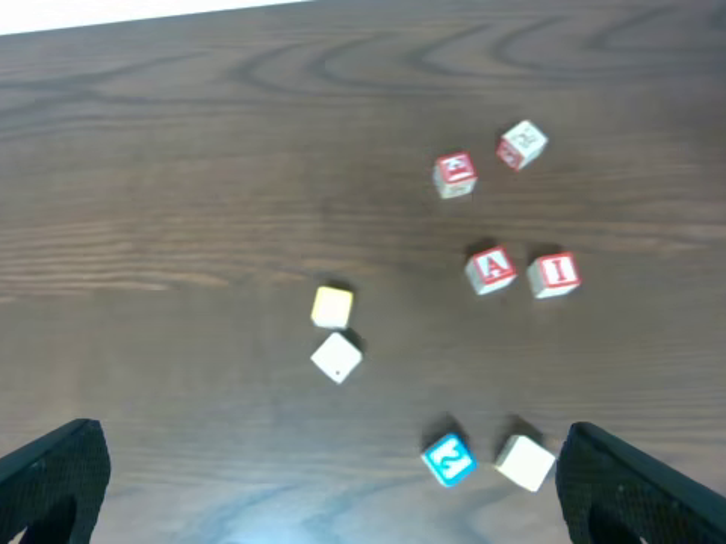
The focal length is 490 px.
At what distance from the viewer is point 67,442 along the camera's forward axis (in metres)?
0.080

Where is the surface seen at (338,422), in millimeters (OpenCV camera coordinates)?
(-22, 131, 428)

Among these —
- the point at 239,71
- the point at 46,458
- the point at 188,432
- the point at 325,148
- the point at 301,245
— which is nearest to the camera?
the point at 46,458

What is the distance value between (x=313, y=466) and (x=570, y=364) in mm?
240

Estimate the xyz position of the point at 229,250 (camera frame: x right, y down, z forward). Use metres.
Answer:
(-0.133, -0.022, 0.480)

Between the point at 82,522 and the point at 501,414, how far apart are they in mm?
391

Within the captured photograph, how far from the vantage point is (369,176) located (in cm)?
50.5

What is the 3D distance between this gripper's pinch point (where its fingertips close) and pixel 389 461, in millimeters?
348

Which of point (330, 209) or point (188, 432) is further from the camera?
point (330, 209)

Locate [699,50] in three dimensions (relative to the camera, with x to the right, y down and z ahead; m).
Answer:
(0.360, -0.238, 0.548)

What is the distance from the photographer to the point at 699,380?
1.436 ft

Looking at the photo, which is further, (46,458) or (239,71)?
(239,71)

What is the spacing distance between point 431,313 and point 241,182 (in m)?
0.236

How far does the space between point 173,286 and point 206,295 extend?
0.036 m

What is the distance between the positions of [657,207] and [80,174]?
59.1 centimetres

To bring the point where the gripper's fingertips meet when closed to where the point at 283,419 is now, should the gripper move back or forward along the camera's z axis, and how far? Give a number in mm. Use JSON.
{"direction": "forward", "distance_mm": 334}

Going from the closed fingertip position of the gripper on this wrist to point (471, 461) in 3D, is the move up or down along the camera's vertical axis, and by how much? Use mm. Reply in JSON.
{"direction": "down", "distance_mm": 114}

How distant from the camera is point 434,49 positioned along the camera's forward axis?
1.822 ft

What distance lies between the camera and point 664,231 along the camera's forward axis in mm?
482

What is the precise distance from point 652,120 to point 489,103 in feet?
0.540

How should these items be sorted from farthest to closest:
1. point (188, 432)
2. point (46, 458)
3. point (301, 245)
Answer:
1. point (301, 245)
2. point (188, 432)
3. point (46, 458)

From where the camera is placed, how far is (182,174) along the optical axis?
0.509 meters

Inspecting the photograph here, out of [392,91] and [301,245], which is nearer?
[301,245]

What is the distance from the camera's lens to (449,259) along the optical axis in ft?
1.559

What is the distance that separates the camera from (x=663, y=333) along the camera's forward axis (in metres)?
0.451

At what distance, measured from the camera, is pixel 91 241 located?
0.485m

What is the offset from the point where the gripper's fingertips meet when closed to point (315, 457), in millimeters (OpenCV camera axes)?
(-34, 125, 324)
